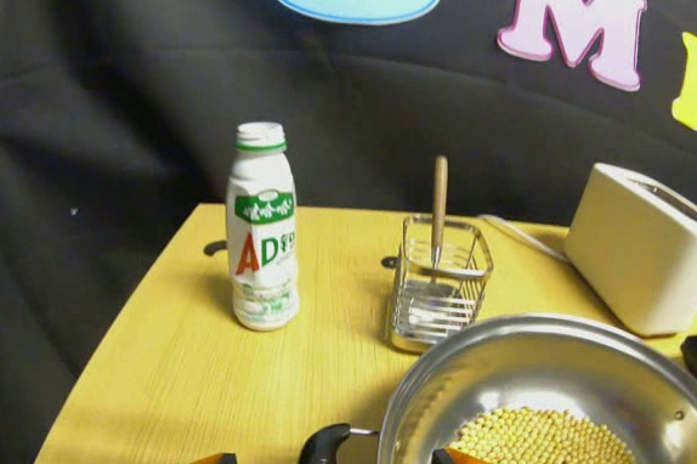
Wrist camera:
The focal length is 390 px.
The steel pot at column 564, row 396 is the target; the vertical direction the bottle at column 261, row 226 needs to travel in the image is down.
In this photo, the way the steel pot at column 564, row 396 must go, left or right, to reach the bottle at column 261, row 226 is left.
